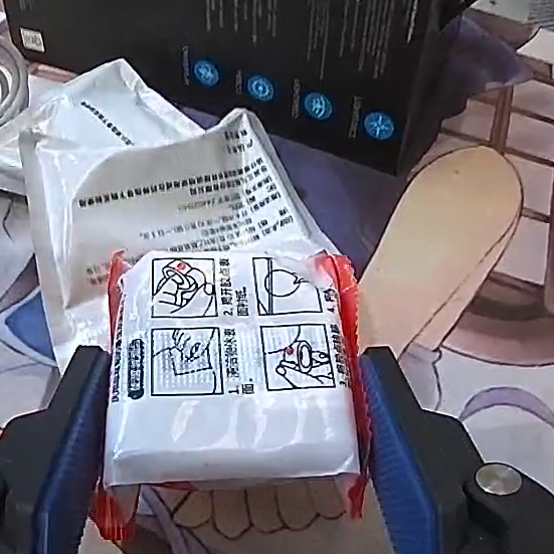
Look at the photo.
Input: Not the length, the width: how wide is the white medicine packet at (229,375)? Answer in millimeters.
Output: 43 mm.
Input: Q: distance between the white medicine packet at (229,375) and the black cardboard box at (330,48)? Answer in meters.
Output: 0.115 m.
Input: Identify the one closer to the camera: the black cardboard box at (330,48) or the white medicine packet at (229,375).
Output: The white medicine packet.
